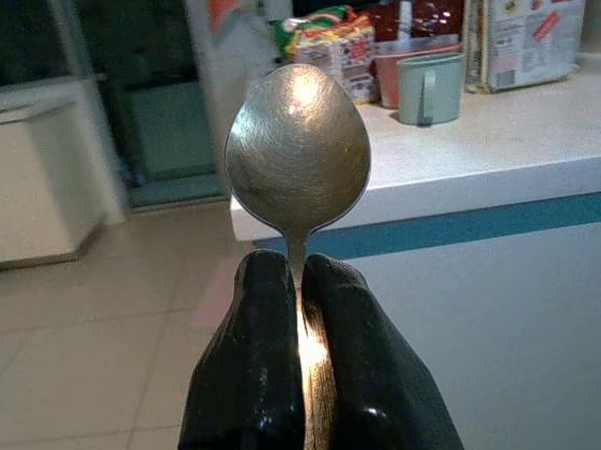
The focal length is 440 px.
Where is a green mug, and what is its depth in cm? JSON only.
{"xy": [431, 78], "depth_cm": 53.4}
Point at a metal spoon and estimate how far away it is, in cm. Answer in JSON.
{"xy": [297, 148], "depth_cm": 11.9}
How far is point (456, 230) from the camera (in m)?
0.404
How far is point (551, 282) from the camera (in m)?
0.434
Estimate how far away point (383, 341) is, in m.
0.068
